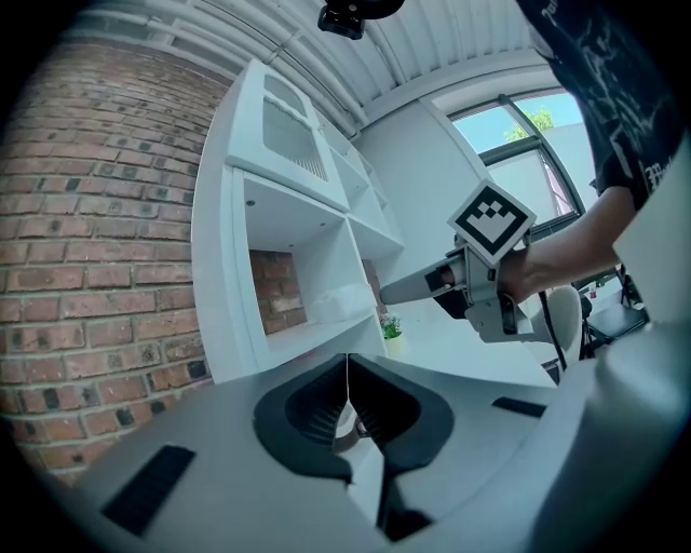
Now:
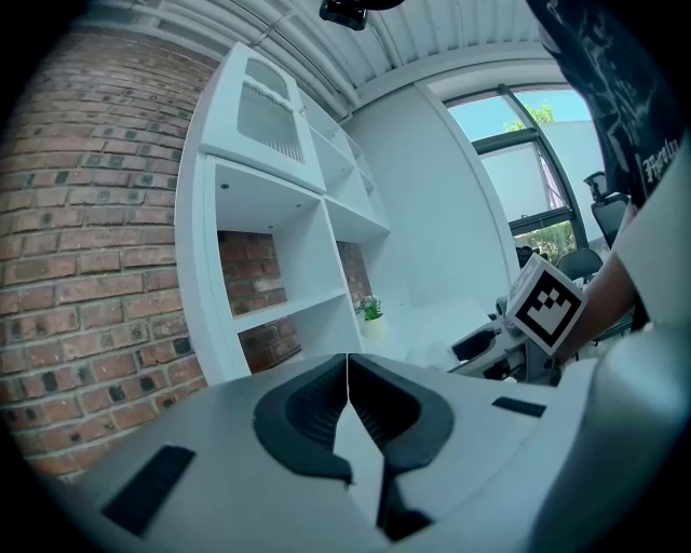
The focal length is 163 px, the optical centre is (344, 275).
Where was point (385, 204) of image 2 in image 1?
[398, 220]
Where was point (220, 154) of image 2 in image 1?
[248, 168]
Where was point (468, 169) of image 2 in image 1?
[476, 180]
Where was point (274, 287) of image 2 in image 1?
[292, 307]
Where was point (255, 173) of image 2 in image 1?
[283, 190]
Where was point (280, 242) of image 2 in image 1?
[300, 261]
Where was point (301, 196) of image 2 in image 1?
[326, 214]
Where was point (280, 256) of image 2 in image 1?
[300, 275]
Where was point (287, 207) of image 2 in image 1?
[311, 226]
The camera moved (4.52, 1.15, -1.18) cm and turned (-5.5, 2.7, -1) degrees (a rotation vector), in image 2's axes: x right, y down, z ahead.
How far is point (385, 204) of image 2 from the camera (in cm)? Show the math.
Same point in image 1: (398, 220)
Lens distortion: small
Corrected for the turn = (398, 220) rotated by (5.5, -2.7, 1) degrees = (393, 204)
Shift in x = 393 - 385 = 8 px, too small to triangulate
Depth by eye ~ 105.8 cm
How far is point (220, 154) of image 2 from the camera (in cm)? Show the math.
Same point in image 1: (248, 168)
Lens distortion: too large to triangulate
Depth by eye ~ 17.8 cm
